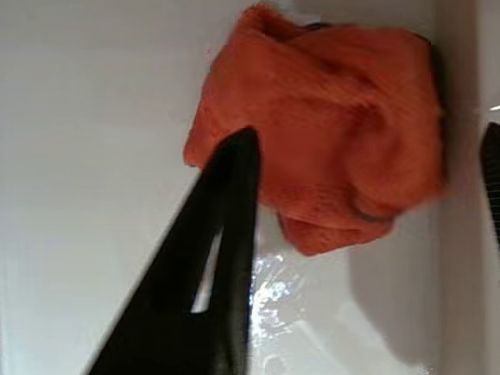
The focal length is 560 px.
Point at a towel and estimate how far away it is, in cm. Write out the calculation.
Pixel: (329, 119)
Edge pixels: (196, 111), (444, 159)
Size in pixels = sqrt((444 - 196)^2 + (159 - 111)^2) = 253 px
Real size: about 11.5 cm
Distance from the camera = focal length * real size / size in pixels = 560 * 11.5 / 253 = 25.5 cm
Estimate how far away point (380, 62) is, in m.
0.217
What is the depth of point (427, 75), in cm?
23.6
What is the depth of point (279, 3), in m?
0.282
